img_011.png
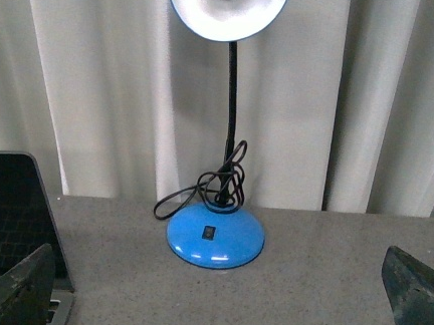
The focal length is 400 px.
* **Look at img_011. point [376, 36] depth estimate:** 52.6 centimeters
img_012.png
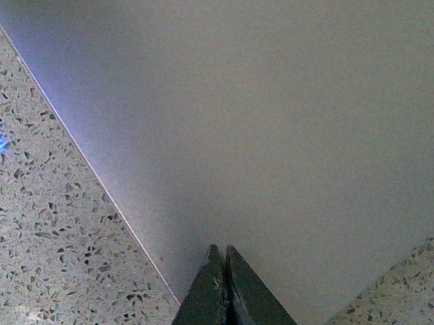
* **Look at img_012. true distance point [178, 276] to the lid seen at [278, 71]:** 7.0 centimeters
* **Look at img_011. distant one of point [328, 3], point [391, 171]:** point [391, 171]
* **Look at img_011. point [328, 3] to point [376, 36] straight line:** 8.0 centimeters
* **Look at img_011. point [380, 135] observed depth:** 58.5 centimeters
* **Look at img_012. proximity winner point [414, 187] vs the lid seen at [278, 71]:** the lid seen at [278, 71]
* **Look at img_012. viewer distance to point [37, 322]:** 12.7 centimeters
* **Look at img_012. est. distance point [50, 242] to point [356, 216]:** 10.3 centimeters
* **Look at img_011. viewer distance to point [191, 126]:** 59.2 centimeters
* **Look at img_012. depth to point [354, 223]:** 13.6 centimeters
